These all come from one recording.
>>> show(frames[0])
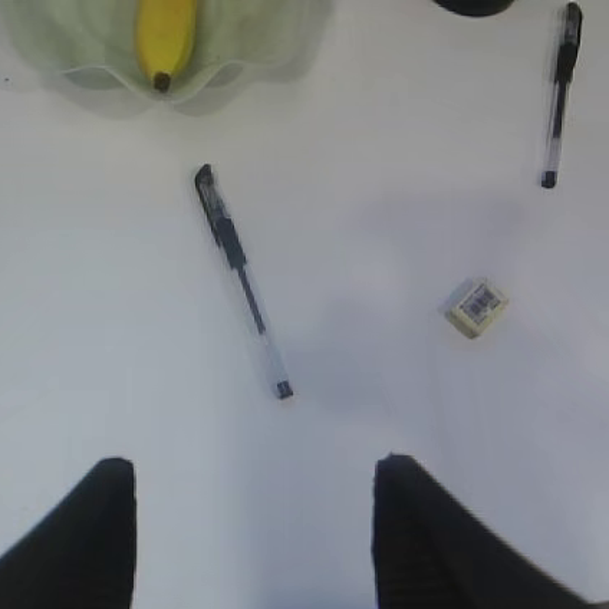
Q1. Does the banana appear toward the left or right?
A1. Left.

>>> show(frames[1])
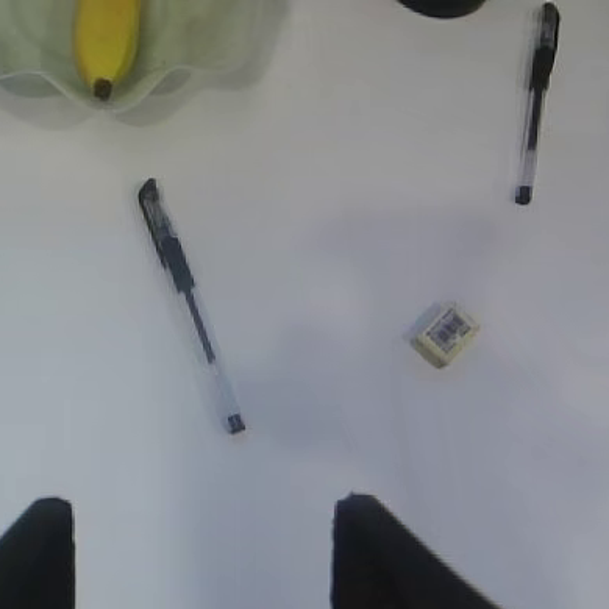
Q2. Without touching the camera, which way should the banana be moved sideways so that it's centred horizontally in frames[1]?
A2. Right.

